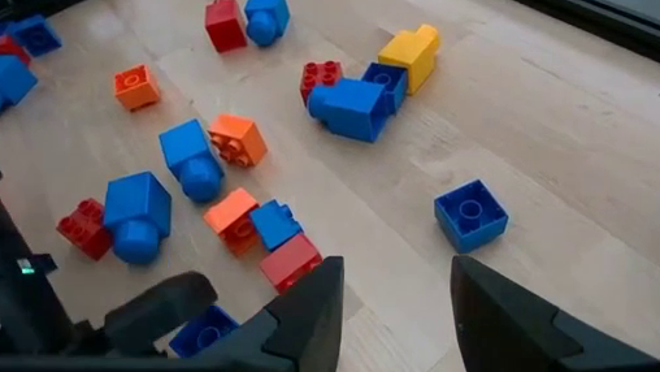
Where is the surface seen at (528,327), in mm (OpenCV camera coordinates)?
(32, 23, 65)

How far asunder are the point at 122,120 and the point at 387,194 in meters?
0.263

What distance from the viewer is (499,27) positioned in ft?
1.239

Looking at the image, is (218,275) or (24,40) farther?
(24,40)

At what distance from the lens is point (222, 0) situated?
438mm

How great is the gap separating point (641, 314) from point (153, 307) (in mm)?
244

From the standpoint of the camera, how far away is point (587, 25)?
1.144 feet

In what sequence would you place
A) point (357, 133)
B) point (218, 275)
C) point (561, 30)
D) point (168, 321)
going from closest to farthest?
point (168, 321) → point (218, 275) → point (357, 133) → point (561, 30)

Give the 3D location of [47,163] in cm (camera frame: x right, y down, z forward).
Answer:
(-24.6, -2.0, 38.2)

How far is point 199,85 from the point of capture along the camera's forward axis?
0.410m

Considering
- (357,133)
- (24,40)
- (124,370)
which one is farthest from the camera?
(24,40)

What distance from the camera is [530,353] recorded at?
62mm

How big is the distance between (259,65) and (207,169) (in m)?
0.148

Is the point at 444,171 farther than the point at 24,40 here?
No

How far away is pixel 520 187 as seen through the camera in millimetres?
273

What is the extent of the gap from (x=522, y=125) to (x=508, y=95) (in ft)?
0.111

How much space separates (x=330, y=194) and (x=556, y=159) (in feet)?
0.523

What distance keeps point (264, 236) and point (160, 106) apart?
21.6 centimetres

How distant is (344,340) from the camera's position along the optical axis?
0.237 meters

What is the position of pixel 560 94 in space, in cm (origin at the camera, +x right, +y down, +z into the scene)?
(17.9, -7.1, 31.6)

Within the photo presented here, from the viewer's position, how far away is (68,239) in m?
0.299

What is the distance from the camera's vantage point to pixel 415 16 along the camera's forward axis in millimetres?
412
